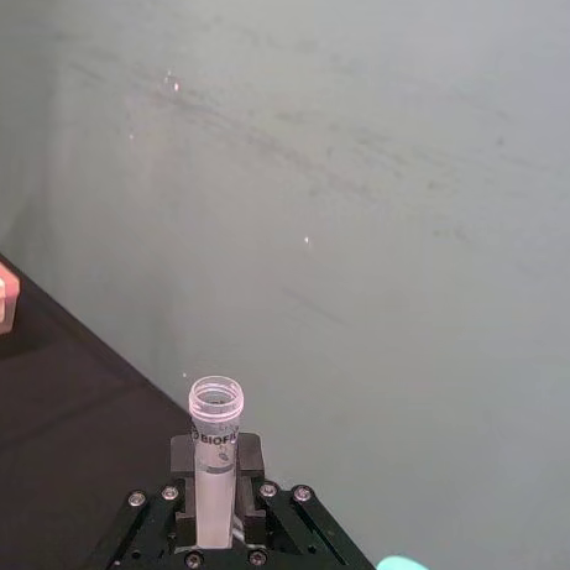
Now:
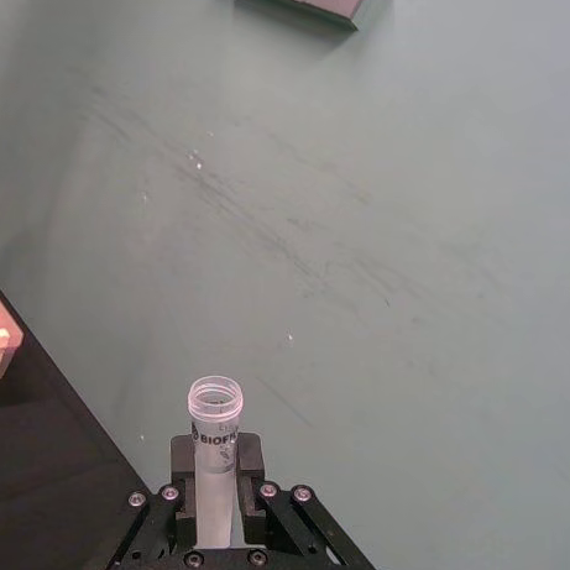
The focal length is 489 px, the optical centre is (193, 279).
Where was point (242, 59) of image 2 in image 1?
out of view
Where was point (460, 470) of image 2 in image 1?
[507, 330]
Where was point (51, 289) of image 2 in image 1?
[66, 254]
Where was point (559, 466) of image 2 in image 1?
out of view
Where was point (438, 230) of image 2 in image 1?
[438, 82]
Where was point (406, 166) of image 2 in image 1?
[390, 21]
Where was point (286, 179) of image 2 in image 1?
[267, 75]
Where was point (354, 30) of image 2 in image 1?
out of view
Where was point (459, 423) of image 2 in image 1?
[498, 282]
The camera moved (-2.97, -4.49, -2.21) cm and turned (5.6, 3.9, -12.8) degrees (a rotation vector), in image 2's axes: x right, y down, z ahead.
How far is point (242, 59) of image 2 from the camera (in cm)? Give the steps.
Same point in image 1: out of view, so can't triangulate
Depth ≈ 79.5 cm
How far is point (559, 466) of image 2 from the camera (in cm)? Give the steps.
Same point in image 1: out of view, so can't triangulate
Depth ≈ 53.8 cm
